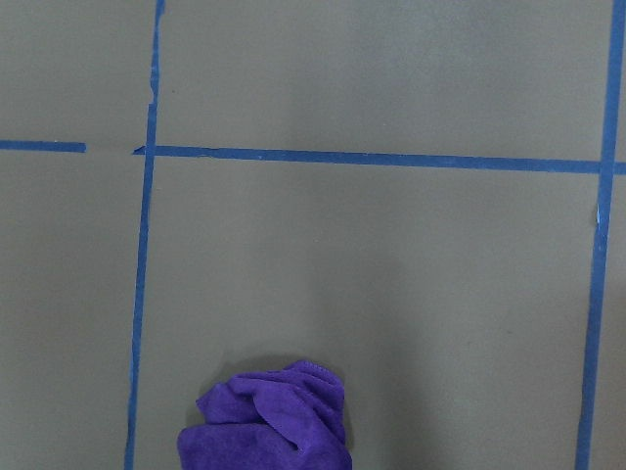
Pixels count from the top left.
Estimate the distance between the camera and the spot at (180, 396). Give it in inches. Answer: 17.0
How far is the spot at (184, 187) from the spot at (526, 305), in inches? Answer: 12.6
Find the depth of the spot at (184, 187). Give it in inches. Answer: 17.0
